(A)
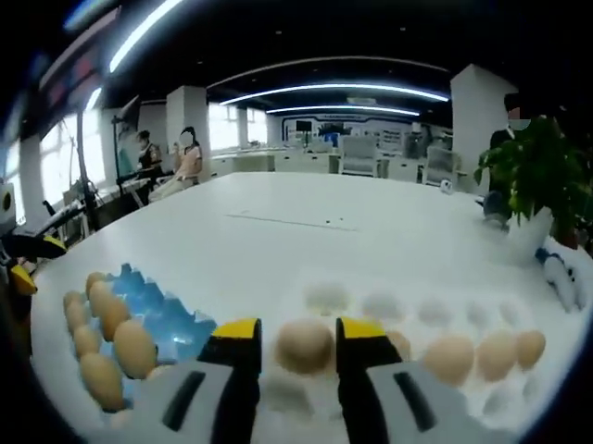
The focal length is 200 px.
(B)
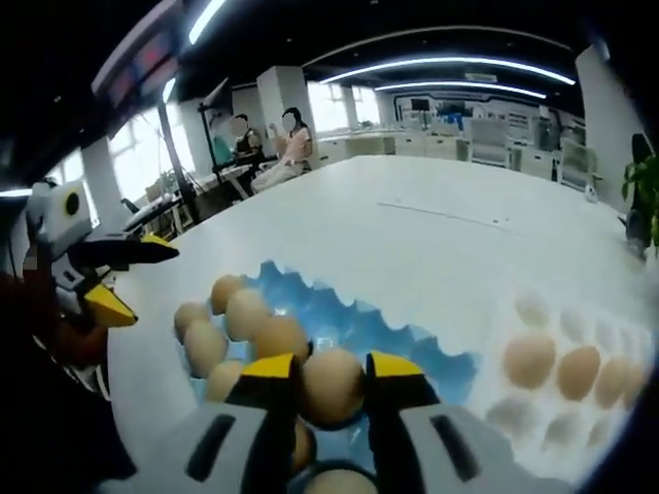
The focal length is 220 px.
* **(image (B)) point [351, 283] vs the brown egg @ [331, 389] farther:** point [351, 283]
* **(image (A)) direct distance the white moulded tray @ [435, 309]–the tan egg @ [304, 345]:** 12.5 centimeters
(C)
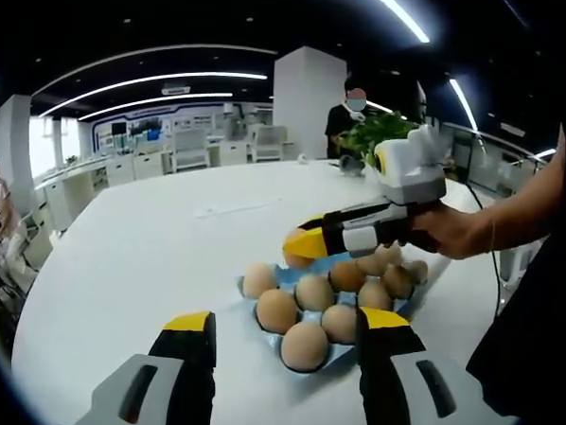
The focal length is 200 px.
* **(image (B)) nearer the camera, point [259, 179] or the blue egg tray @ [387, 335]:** the blue egg tray @ [387, 335]
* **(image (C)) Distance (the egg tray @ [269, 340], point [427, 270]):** 23.0 centimeters
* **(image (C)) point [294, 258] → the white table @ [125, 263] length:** 30.4 centimeters
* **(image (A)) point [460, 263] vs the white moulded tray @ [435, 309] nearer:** the white moulded tray @ [435, 309]
